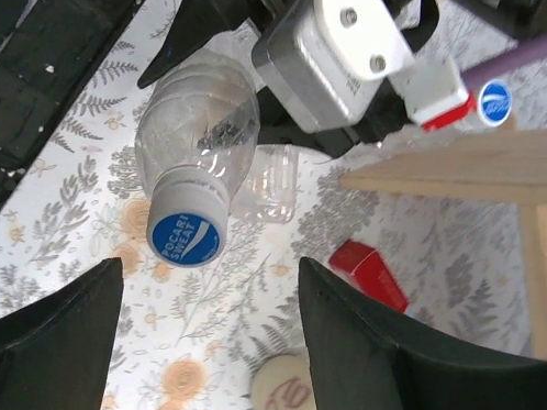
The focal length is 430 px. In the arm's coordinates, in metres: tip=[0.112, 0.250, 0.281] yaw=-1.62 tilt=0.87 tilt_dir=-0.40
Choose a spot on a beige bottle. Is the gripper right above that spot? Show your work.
Beige bottle: pixel (282, 399)
Going straight down, the gripper lands at: (195, 261)
Error right in the image ≈ 0.159 m
Error up in the image ≈ -0.178 m
Image right, in the arm's axes = (cos(yaw), sin(yaw)) = (cos(-1.62), sin(-1.62)) = (-0.049, -0.999)
Image up, in the arm's axes = (-sin(yaw), cos(yaw)) = (0.999, -0.049)
Move = error right × image right + error up × image up = 0.159 × (-0.049, -0.999) + (-0.178) × (0.999, -0.049) = (-0.186, -0.150) m
Target = tip + move = (0.112, 0.250) + (-0.186, -0.150) = (-0.074, 0.100) m
Length of the move = √((-0.186)² + (-0.150)²) = 0.239 m
Lined up (within 0.02 m)? 0.239 ≥ 0.02, so no
